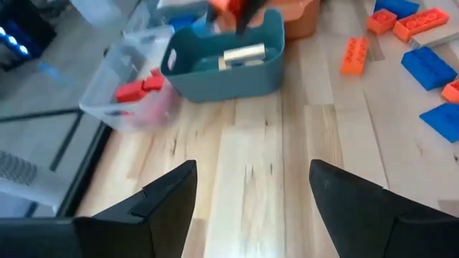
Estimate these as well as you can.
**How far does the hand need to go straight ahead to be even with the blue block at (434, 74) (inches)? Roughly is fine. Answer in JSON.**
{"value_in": 9}

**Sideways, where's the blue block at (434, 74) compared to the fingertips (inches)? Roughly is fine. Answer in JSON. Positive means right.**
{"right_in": 10}

